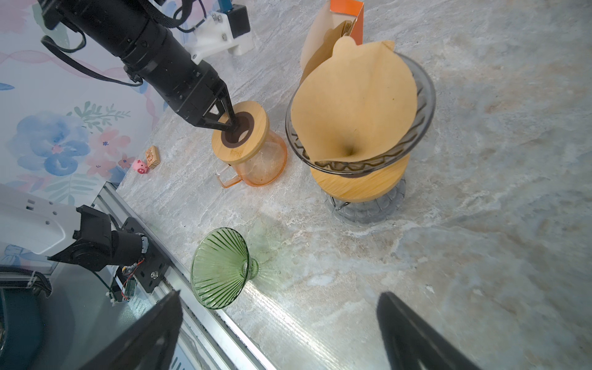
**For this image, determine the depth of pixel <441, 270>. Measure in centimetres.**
approx. 24.1cm

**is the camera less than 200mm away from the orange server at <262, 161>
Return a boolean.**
false

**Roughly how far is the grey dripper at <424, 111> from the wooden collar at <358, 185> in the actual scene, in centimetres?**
approx. 8.2cm

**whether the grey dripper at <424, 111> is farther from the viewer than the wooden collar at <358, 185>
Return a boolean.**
false

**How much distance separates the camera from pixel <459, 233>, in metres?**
approx. 0.245m

